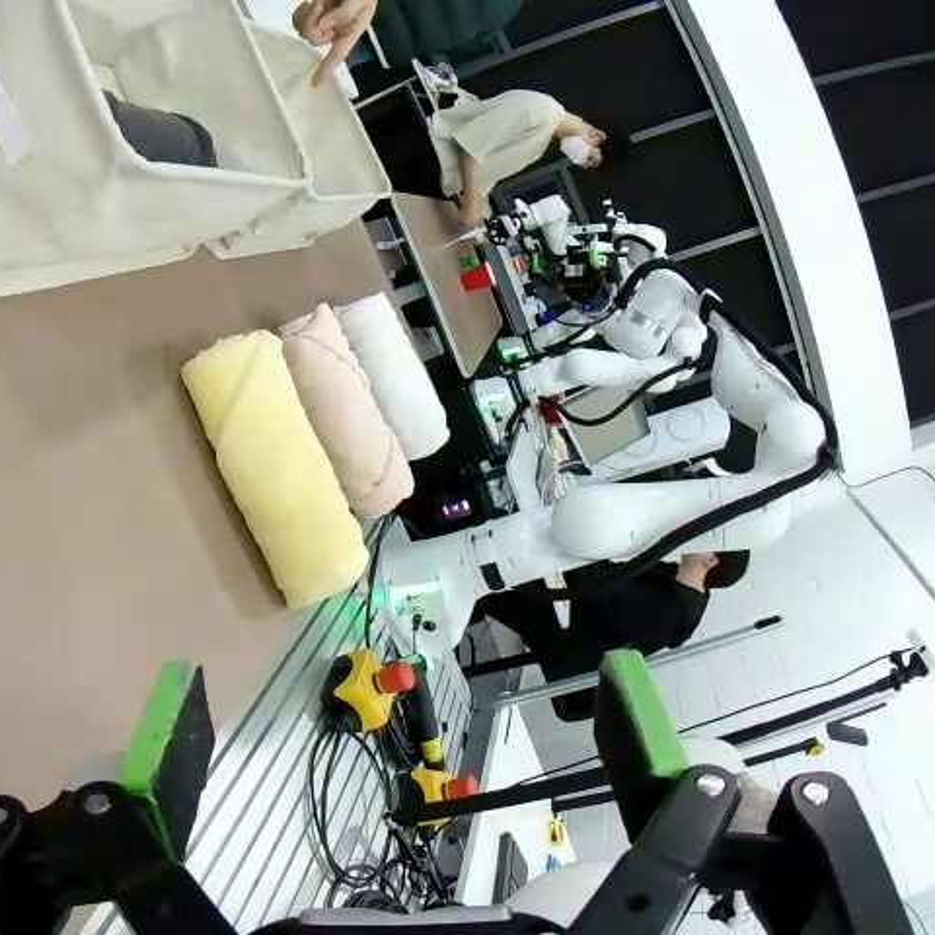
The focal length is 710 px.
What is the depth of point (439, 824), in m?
0.949
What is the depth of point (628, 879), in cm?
7.6
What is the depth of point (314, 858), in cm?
69.9
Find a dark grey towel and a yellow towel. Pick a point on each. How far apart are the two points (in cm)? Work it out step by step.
Dark grey towel: at (162, 133), depth ≈ 45.5 cm
Yellow towel: at (275, 464), depth ≈ 52.0 cm
Offset in the image plane ≈ 25.5 cm
Depth offset = 52.0 - 45.5 = 6.5 cm
Total distance = √(offset in the image plane² + depth offset²) = √(25.5² + 6.5²) = 26.3 cm
